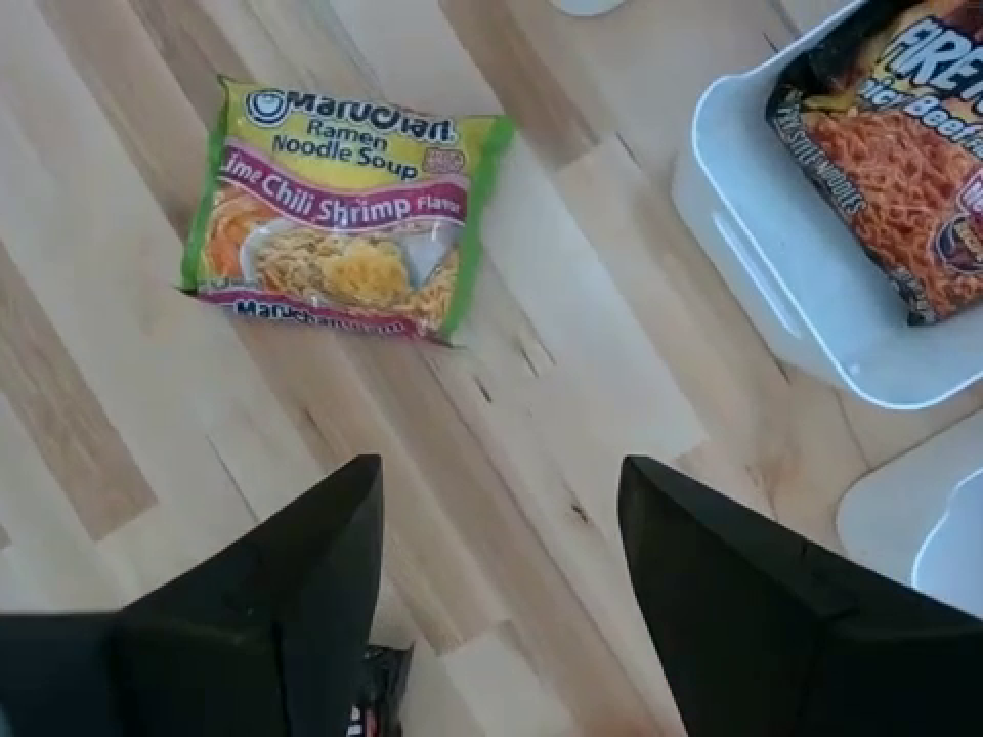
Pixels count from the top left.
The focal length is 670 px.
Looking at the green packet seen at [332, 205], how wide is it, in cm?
13.3 cm or so.

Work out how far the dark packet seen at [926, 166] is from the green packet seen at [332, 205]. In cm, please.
Close to 24.2 cm.

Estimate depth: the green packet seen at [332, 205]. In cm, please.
Close to 29.9 cm.

